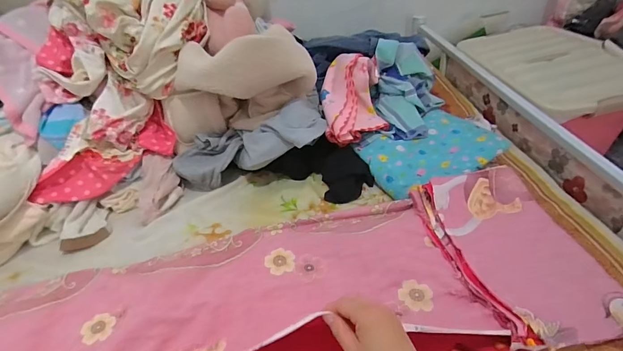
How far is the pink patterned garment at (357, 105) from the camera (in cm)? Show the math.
Opposite edges: (354, 53), (354, 143)
Physical span ≈ 21.4 cm
Span in the image = 143 − 53 = 90 px
Focal length ≈ 360 px
Depth = focal length × physical span / span in the image = 360 × 21.4 / 90 = 85.6 cm
